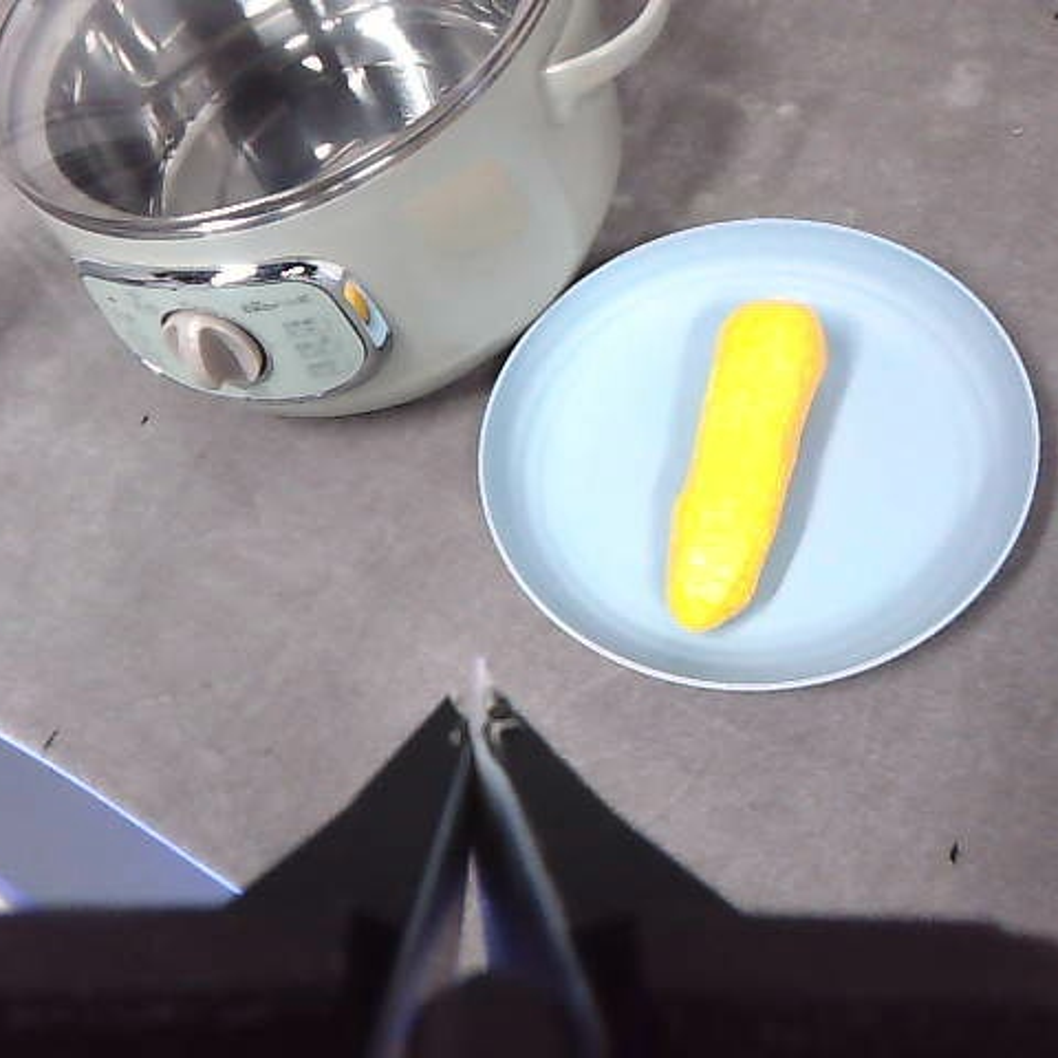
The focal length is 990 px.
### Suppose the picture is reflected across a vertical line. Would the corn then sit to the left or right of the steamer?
left

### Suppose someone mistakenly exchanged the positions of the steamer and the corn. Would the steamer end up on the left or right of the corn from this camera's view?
right

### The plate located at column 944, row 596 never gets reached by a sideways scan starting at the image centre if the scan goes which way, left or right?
left

